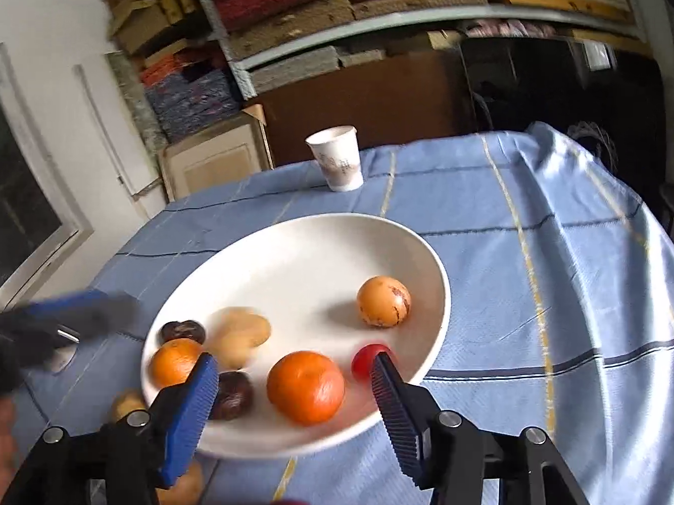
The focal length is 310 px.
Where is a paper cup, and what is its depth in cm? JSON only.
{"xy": [334, 148], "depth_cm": 40.1}
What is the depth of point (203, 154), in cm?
136.6
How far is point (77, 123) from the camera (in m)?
1.080
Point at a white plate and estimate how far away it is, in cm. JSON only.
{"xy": [300, 270], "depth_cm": 31.7}
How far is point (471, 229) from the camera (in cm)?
28.1
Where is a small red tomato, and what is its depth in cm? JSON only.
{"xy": [363, 362], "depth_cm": 19.5}
